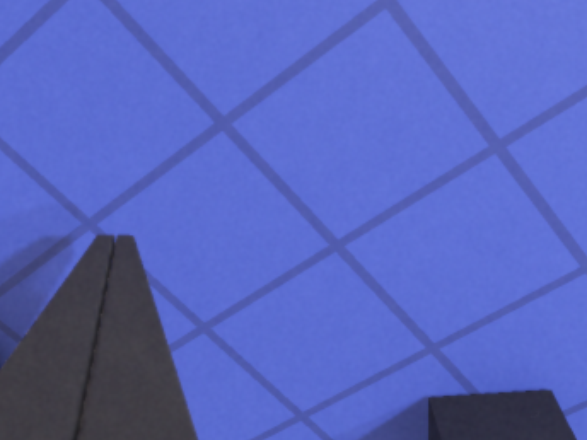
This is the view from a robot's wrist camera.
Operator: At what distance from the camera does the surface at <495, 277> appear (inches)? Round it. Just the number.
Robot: 8
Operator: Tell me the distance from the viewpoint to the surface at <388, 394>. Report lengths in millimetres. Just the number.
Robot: 237
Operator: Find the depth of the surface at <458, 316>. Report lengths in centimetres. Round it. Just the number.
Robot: 22
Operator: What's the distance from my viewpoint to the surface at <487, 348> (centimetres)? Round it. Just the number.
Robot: 23
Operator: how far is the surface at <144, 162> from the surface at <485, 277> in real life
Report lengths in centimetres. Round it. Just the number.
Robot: 11
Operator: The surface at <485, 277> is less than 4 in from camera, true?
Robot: No
